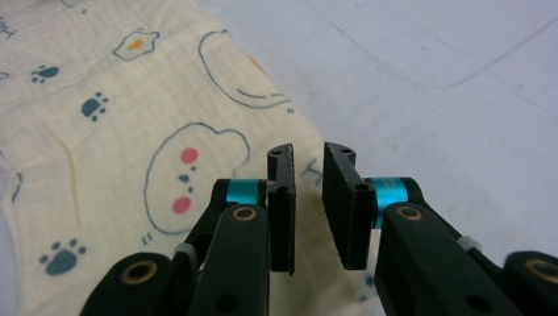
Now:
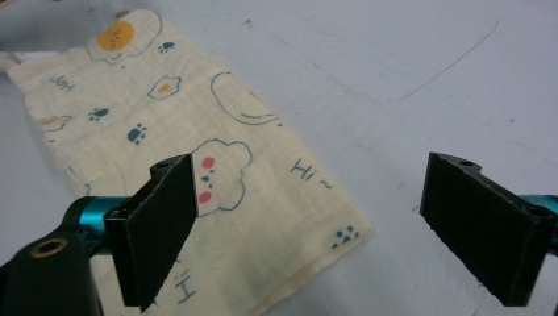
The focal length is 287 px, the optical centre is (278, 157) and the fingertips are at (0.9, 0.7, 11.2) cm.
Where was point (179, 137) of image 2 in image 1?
[152, 116]
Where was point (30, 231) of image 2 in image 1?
out of view
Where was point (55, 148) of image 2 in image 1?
out of view
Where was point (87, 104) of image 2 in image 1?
[31, 59]
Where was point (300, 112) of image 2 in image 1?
[317, 93]
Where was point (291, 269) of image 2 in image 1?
out of view
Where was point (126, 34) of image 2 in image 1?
out of view
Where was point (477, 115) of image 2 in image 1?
[557, 115]
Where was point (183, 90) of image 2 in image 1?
[161, 50]
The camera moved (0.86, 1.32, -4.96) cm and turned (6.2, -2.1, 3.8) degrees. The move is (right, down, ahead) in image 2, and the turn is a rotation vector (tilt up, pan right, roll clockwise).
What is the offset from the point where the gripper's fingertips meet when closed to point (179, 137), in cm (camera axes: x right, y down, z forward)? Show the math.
Same point in image 1: (152, 116)
Lens distortion: small
Without the rotation = (152, 116) rotated by (-6.2, 2.1, -3.8) degrees = (164, 156)
Shift in y = 156 - 137 = 19 px
Pixels from centre = 156 - 157 = -1 px
Depth = (focal length * move down - pixels from centre * move ahead) / shift = (287 * 1.32 - (-1) * (-4.96)) / 19 = (378.84 - 4.96) / 19 = 373.88 / 19 = 19.7 cm
Right of the camera = (x - centre x) * depth / focal length = (179 - 278) * 19.7 / 287 = -6.8 cm
Down from the camera = (y - centre y) * depth / focal length = (137 - 157) * 19.7 / 287 = -1.4 cm
Offset = (right, down, depth) - fingertips = (-6.8, -1.4, 19.7) - (0.9, 0.7, 11.2) = (-7.7, -2.1, 8.5) cm
Would closing now pinch that exact spot? no
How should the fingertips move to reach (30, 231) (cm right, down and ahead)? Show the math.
Same point in image 1: out of view, so can't triangulate
Depth by eye ≈ 18.4 cm
Right of the camera = (x - centre x) * depth / focal length = (30 - 278) * 18.4 / 287 = -15.9 cm
Down from the camera = (y - centre y) * depth / focal length = (231 - 157) * 18.4 / 287 = 4.7 cm
Offset = (right, down, depth) - fingertips = (-15.9, 4.7, 18.4) - (0.9, 0.7, 11.2) = (-16.8, 4.0, 7.2) cm
Would closing now pinch that exact spot? no
